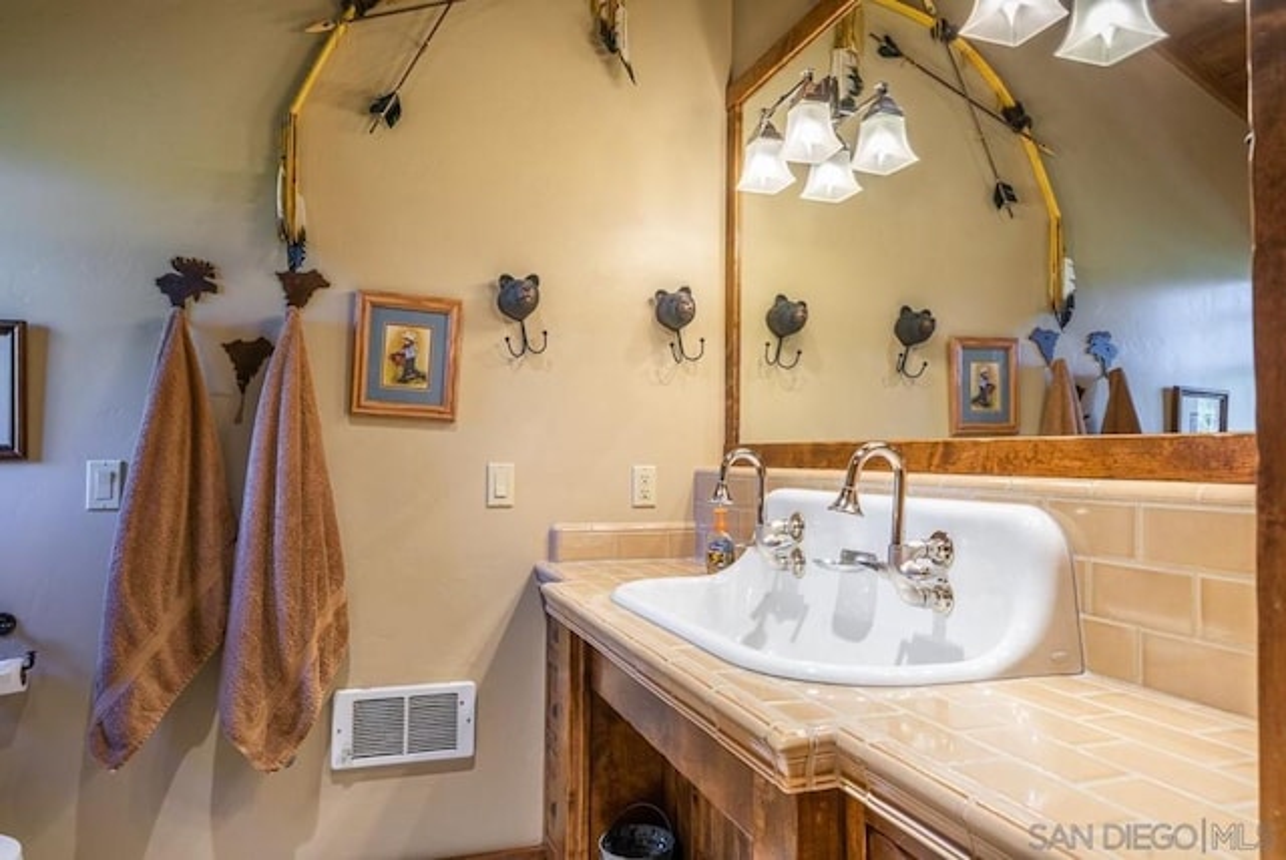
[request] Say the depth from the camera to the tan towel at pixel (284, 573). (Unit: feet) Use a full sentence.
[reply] In this image, the depth of the tan towel at pixel (284, 573) is roughly 5 feet.
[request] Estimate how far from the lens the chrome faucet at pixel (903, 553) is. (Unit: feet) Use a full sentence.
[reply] Looking through the camera, the chrome faucet at pixel (903, 553) is about 4 feet away.
